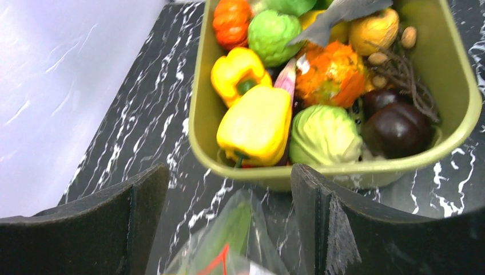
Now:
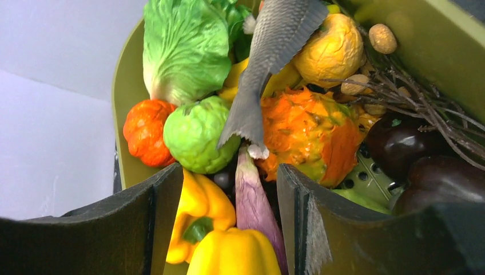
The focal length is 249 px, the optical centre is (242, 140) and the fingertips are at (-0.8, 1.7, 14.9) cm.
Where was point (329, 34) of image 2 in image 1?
[383, 18]
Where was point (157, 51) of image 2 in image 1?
out of view
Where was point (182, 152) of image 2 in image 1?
[262, 36]
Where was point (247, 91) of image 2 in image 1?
[324, 21]
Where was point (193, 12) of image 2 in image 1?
out of view
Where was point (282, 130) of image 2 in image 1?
[328, 57]
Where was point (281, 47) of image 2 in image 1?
[356, 8]
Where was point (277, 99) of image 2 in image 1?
[331, 42]
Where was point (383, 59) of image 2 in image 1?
[400, 52]
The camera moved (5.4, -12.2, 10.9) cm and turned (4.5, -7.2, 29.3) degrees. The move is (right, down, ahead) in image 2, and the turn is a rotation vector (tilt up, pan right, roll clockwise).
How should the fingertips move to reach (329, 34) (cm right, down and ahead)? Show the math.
In image 1: (383, 18)
Lens distortion: small
Without the rotation = (383, 18) rotated by (-4.5, 7.2, -29.3) degrees = (341, -27)
Parallax in y = -27 - 34 = -61 px
Pixels from centre = -27 - 140 = -167 px
Depth = (focal length * move down - pixels from centre * move ahead) / parallax = (249 * (-12.2) - (-167) * 10.9) / (-61) = (-3037.8 - (-1820.3)) / (-61) = -1217.5 / (-61) = 20.0 cm
Right of the camera = (x - centre x) * depth / focal length = (329 - 242) * 20.0 / 249 = 7.0 cm
Down from the camera = (y - centre y) * depth / focal length = (34 - 140) * 20.0 / 249 = -8.5 cm
From the fingertips = (right, down, depth) - fingertips = (7.0, -8.5, 20.0) - (-0.8, 1.7, 14.9) = (7.8, -10.2, 5.1) cm
Between the fingers? no
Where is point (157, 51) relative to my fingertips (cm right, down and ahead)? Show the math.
In image 1: out of view, so can't triangulate
Depth: about 26.2 cm
Right of the camera = (x - centre x) * depth / focal length = (157 - 242) * 26.2 / 249 = -8.9 cm
Down from the camera = (y - centre y) * depth / focal length = (51 - 140) * 26.2 / 249 = -9.4 cm
From the fingertips = (right, down, depth) - fingertips = (-8.9, -9.4, 26.2) - (-0.8, 1.7, 14.9) = (-8.1, -11.1, 11.3) cm
Between the fingers? no
